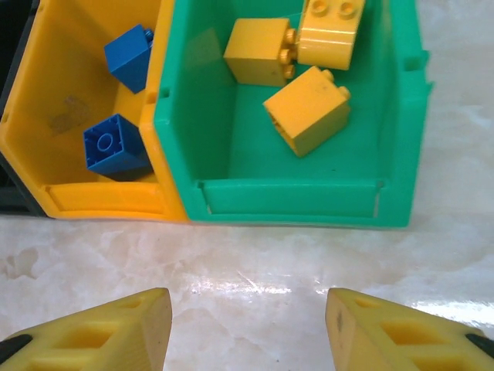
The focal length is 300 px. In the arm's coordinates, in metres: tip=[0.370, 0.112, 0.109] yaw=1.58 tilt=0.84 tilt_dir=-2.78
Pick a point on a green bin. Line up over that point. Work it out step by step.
Green bin: at (293, 197)
Where the gripper would land: (306, 297)
Gap right in the picture ≈ 0.003 m
Gap up in the picture ≈ 0.050 m
Picture right, in the arm's axes = (cos(yaw), sin(yaw)) = (cos(1.58), sin(1.58)) = (-0.009, 1.000)
Picture up, in the arm's axes = (-sin(yaw), cos(yaw)) = (-1.000, -0.009)
Move = gap right × picture right + gap up × picture up = 0.003 × (-0.009, 1.000) + 0.050 × (-1.000, -0.009) = (-0.050, 0.003) m
New position = tip + move = (0.370, 0.112) + (-0.050, 0.003) = (0.320, 0.115) m
Length of the move = √((-0.050)² + 0.003²) = 0.050 m
Already lined up (within 0.02 m)? 0.050 ≥ 0.02, so no
